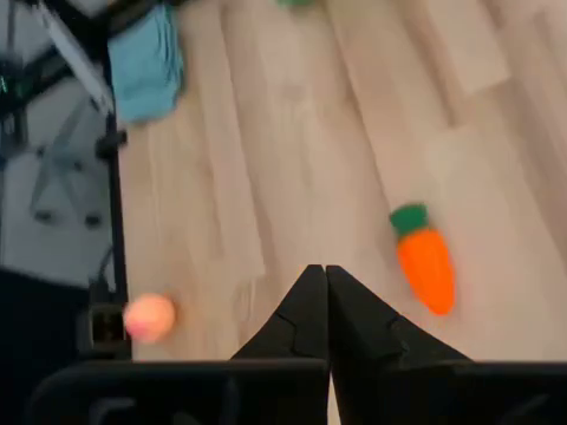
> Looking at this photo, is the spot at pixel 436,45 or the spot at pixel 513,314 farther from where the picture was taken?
The spot at pixel 436,45
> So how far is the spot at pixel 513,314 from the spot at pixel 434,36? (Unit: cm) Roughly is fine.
Approximately 27 centimetres
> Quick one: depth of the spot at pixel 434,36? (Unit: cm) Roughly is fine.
Approximately 37 centimetres
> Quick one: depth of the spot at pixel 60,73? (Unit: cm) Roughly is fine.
Approximately 64 centimetres
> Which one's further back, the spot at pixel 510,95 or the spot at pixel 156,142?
The spot at pixel 156,142
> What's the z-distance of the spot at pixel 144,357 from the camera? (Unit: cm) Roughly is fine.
Approximately 45 centimetres
